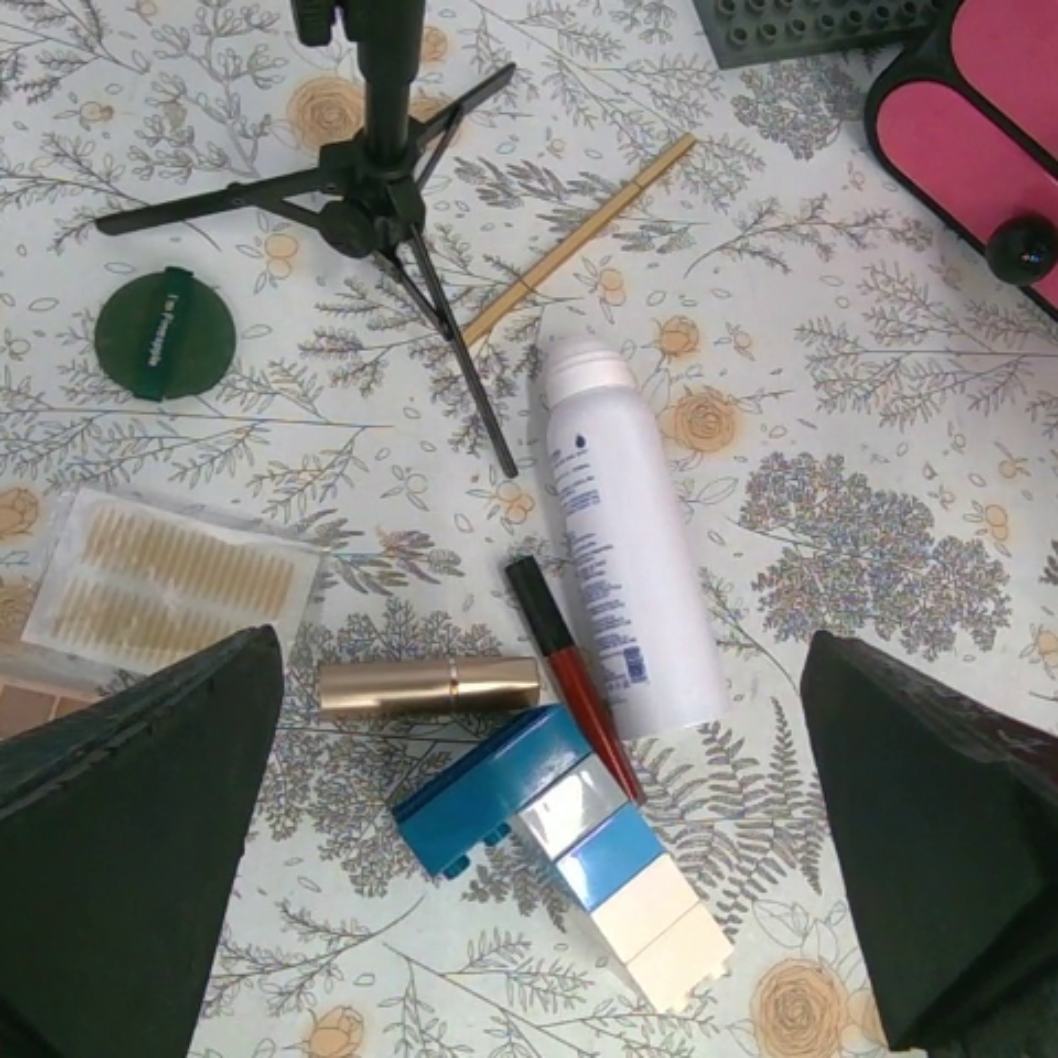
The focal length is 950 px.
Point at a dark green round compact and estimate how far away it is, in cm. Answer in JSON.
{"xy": [166, 325], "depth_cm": 35.9}
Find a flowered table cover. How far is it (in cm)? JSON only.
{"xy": [946, 490], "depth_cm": 42.4}
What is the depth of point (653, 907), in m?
0.30
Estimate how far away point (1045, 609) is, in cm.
42.1
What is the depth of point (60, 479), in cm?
35.1
